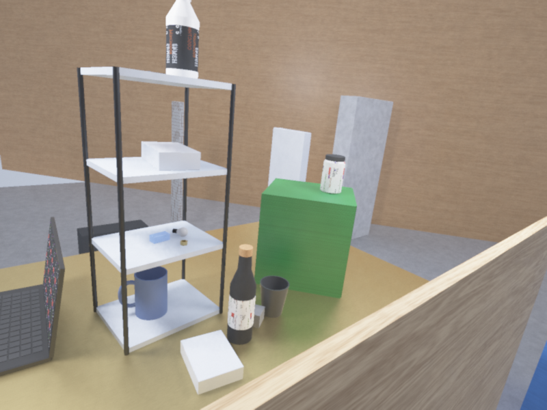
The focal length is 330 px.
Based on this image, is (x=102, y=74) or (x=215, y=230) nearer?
(x=102, y=74)

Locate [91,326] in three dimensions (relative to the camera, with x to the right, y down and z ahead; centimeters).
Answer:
(-42.3, 28.4, 77.5)

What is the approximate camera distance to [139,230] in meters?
0.844

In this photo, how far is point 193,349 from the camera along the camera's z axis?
0.693m

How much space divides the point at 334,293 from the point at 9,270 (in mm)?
958

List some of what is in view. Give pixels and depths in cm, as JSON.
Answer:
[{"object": "bottle", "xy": [242, 299], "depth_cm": 73.0}, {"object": "mug", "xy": [149, 293], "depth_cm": 77.8}, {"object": "block", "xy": [159, 237], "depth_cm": 78.2}, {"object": "jar", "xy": [332, 174], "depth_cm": 99.9}]

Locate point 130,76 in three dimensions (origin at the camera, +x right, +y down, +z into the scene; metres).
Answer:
(-0.243, -0.219, 0.564)

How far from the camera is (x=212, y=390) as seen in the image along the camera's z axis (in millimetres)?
637

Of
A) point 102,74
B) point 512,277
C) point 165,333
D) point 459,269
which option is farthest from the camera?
point 165,333

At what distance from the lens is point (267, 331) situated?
2.690 ft

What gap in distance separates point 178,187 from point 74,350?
2047mm

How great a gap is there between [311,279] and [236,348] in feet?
1.075

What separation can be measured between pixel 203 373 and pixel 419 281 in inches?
32.24

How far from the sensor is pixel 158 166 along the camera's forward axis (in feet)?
2.229

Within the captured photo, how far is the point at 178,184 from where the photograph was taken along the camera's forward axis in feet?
8.763

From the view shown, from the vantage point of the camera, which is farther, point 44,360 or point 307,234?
point 307,234

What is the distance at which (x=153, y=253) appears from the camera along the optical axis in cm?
73.1

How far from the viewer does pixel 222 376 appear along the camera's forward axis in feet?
2.103
